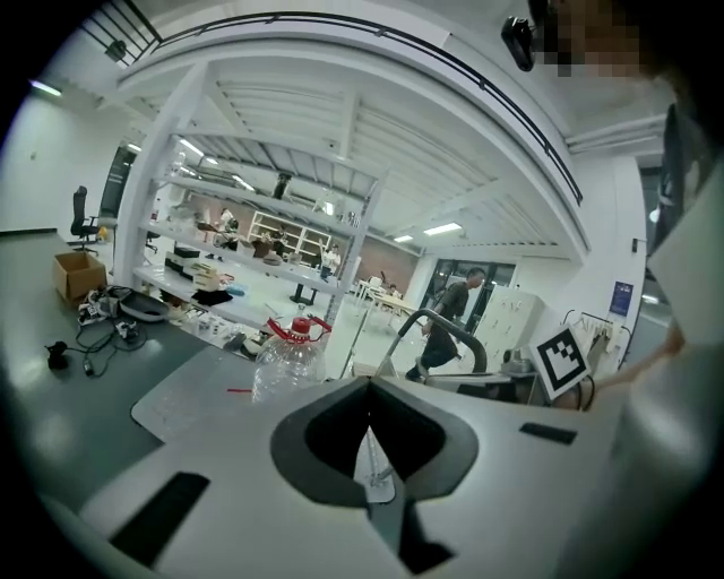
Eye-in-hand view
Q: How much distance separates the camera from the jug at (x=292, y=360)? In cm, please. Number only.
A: 44
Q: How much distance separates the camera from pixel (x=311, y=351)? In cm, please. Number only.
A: 50
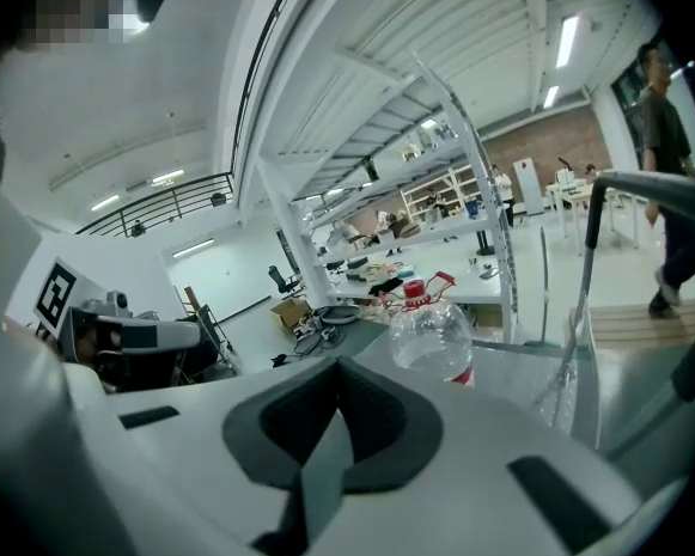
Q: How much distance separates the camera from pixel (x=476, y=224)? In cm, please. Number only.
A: 79
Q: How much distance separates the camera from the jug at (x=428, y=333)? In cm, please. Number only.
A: 41
